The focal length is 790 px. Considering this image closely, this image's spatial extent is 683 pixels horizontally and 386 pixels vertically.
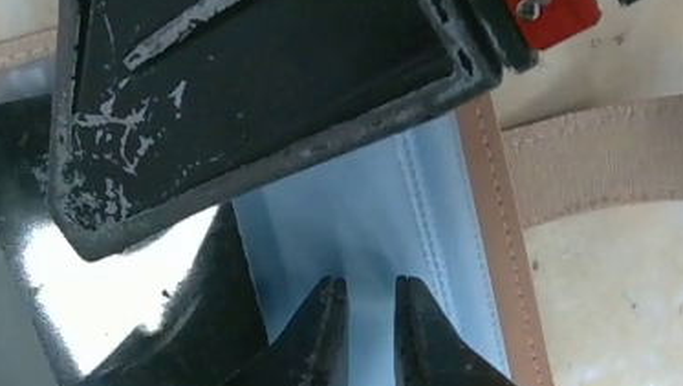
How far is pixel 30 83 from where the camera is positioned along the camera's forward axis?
0.135 metres

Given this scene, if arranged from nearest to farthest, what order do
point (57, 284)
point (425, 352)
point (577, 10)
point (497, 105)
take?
point (577, 10) → point (425, 352) → point (57, 284) → point (497, 105)

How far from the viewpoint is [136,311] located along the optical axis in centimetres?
14.2

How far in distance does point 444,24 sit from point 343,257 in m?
0.078

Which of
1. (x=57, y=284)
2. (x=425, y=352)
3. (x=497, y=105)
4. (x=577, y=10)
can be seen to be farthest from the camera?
(x=497, y=105)

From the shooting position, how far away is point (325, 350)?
4.21 inches

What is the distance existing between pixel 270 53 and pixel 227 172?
19mm

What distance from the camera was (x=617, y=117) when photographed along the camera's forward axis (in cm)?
16.0

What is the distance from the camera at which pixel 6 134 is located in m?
0.133

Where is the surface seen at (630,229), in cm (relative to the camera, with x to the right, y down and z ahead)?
(6.3, 0.8, 17.0)

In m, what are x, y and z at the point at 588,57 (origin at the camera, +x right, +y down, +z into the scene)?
(0.051, -0.028, 0.162)

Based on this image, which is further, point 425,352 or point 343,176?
point 343,176

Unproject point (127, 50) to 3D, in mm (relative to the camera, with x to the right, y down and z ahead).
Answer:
(-29, -20, 110)

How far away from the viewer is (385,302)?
6.19 inches

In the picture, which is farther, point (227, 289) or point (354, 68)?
point (227, 289)

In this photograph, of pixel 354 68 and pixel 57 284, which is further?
pixel 57 284

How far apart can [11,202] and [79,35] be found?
0.038 m

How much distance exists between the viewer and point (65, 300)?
5.48 inches

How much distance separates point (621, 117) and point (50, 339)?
11.7 cm

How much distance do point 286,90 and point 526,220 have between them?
0.080 meters

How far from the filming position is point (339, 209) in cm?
15.1

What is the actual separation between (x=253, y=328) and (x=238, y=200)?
0.080ft

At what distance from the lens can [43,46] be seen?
0.141 metres
